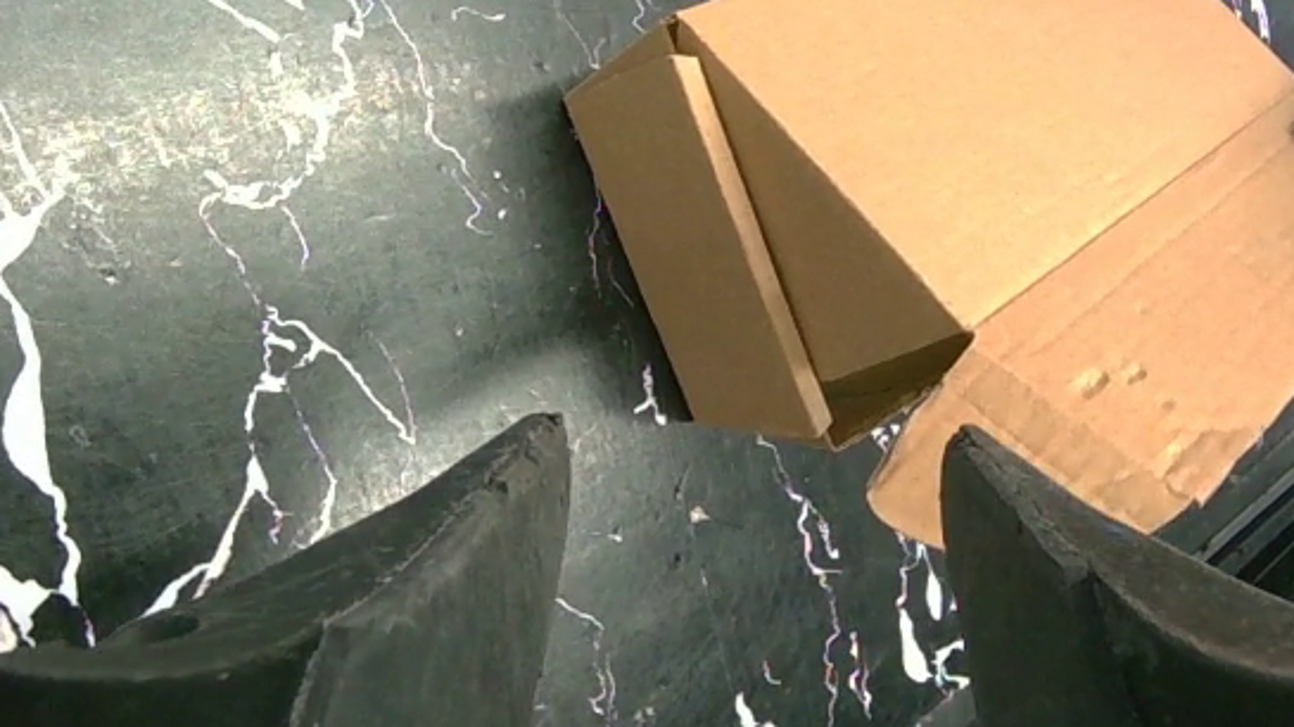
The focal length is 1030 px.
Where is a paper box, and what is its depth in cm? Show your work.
Pixel: (977, 203)
Opposite edges: (713, 0), (1255, 440)
Span in pixels = sqrt((1255 - 713)**2 + (440 - 0)**2) = 698 px
Actual span ~ 13.7 cm
Distance = focal length * actual span / span in pixels = 1030 * 13.7 / 698 = 20.2 cm
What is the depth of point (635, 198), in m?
0.245
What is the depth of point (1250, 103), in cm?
27.3
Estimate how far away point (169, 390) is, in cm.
19.7
